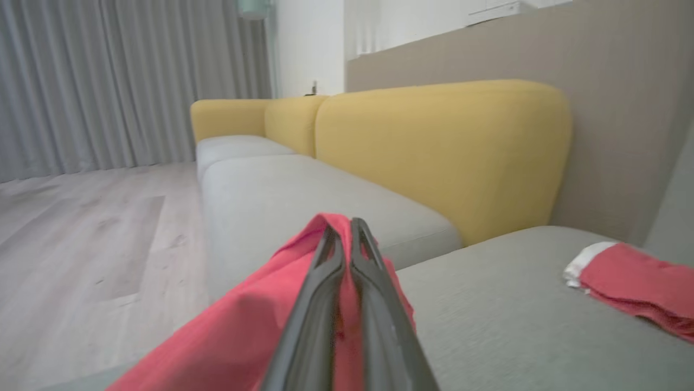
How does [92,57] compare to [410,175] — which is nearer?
[410,175]

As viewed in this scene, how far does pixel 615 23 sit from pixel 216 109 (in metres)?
2.549

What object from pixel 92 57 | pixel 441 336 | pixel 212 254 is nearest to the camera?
pixel 441 336

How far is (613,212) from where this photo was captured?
0.670 meters

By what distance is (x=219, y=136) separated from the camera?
224.1cm

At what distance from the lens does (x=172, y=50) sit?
8.837 ft

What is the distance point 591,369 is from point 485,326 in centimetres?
9.4

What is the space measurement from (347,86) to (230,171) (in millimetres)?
1028

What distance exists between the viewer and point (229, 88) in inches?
120.79

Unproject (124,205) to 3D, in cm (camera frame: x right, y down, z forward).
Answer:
(-148.2, -1.7, 170.9)

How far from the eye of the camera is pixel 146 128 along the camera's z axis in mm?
2784

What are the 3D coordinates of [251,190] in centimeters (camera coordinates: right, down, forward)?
(-29.5, -5.5, 81.5)

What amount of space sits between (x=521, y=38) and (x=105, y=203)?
7.939 ft

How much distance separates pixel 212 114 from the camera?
2.327 metres

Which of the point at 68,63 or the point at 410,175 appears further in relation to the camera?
the point at 68,63

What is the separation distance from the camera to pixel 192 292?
36.25 inches

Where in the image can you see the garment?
(238,337)

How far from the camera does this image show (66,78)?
2344 mm
